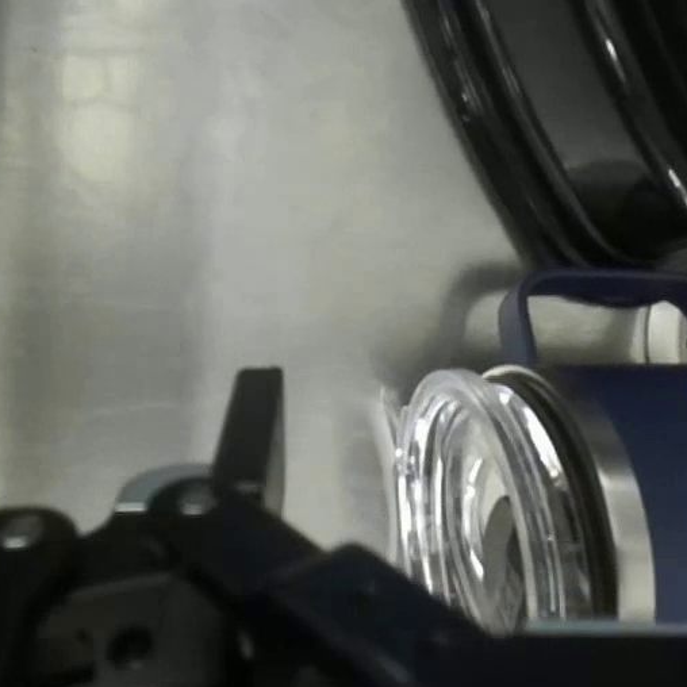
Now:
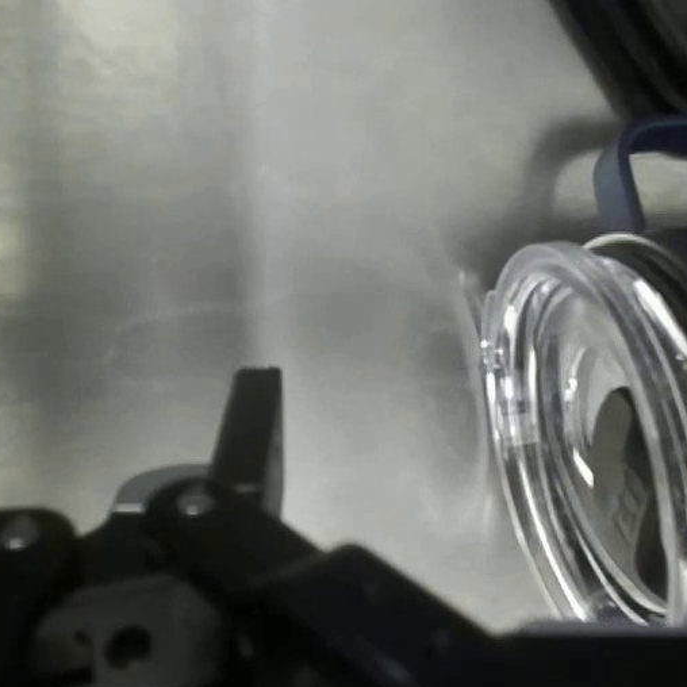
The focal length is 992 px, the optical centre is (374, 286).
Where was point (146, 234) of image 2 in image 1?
[113, 339]
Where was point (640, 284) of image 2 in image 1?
[525, 410]
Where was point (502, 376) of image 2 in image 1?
[412, 480]
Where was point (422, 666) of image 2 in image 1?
on the gripper
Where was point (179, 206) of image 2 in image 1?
[143, 316]
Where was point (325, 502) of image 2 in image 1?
hidden
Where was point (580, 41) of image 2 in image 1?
[494, 199]
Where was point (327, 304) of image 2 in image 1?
hidden
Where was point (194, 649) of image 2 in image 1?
on the gripper
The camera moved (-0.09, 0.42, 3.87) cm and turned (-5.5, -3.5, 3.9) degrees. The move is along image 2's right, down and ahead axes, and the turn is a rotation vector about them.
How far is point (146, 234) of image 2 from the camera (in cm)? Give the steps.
Same point in image 1: (113, 339)
Lens distortion: small
Without the rotation = (113, 339) rotated by (5.5, 3.5, -3.9) degrees = (178, 259)
Disparity in x = 178 − 146 = 32 px
Pixels from centre = 178 − 374 = -196 px
Depth = (focal length × move right − pixels from centre × move ahead) ÷ disparity = (992 × (-0.09) − (-196) × 3.87) ÷ 32 = (-89.28 − (-758.52)) ÷ 32 = 669.24 ÷ 32 = 20.9 cm
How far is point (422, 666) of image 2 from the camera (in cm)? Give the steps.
Same point in image 1: it moves with the camera, so can't triangulate
Depth by eye ≈ 8.2 cm
